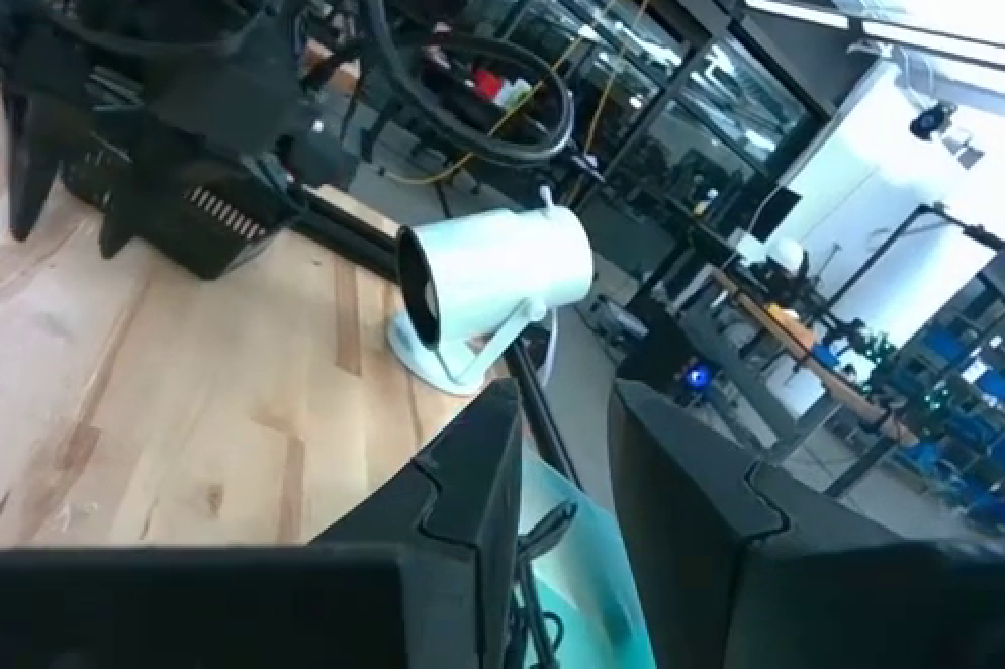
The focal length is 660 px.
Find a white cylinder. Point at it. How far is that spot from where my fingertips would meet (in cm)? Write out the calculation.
Where the fingertips would meet: pixel (580, 415), depth ≈ 10.9 cm
White cylinder: pixel (492, 261), depth ≈ 54.1 cm
Ahead = object depth - fingertip depth = 54.1 - 10.9 = 43.2 cm
Right of the fingertips ≈ -3.0 cm
Down from the fingertips ≈ -5.3 cm
Straight-line distance = √(ahead² + right² + down²) = √(43.2² + (-3.0)² + (-5.3)²) = 43.6 cm
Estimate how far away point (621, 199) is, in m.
4.39
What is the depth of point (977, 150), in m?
4.12
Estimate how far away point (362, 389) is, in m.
0.50
